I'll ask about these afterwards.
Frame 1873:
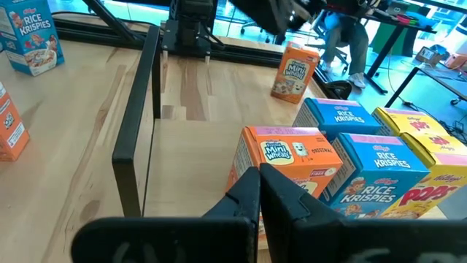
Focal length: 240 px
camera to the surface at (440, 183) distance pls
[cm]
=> 22.9 cm
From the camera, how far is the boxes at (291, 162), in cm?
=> 17.3 cm
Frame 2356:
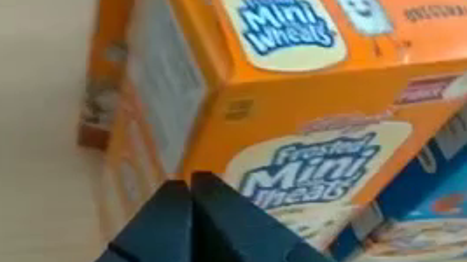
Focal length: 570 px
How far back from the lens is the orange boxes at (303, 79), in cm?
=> 11.3 cm
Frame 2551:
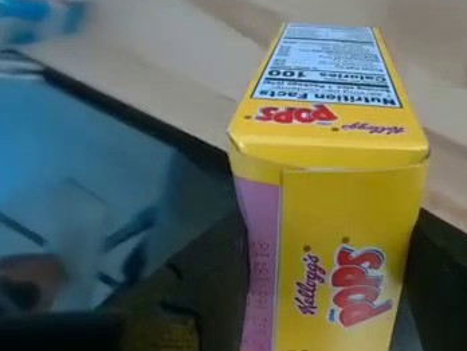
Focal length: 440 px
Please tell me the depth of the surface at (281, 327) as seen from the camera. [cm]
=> 10.6 cm
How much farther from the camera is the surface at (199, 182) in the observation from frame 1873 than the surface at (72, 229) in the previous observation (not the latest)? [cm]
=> 8.1 cm
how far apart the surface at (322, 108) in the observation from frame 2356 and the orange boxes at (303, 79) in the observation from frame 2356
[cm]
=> 1.3 cm
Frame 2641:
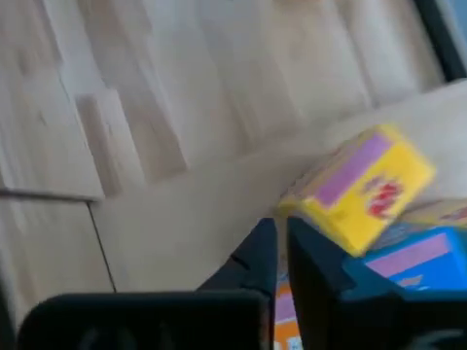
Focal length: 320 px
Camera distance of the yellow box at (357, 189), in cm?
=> 16.8 cm
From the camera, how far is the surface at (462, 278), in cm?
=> 16.7 cm
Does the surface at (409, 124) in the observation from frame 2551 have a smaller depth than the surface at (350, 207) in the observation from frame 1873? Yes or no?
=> Yes
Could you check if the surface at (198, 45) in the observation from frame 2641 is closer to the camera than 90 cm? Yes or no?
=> Yes
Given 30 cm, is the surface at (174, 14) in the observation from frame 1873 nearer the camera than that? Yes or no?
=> No
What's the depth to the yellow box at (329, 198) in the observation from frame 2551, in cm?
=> 8.8 cm
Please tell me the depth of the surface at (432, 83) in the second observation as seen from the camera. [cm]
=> 13.1 cm
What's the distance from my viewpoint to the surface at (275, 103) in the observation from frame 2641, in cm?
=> 34.8 cm
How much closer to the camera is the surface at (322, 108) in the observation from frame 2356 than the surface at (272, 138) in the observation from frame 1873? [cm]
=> 6.4 cm
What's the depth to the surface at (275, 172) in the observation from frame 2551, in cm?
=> 8.7 cm
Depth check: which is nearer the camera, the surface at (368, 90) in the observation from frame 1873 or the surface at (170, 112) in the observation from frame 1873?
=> The surface at (170, 112) in the observation from frame 1873
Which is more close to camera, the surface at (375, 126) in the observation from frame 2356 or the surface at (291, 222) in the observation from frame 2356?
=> The surface at (375, 126) in the observation from frame 2356
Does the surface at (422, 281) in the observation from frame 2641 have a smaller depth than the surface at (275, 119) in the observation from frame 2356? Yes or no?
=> No
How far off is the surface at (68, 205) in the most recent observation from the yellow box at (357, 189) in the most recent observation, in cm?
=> 28.5 cm
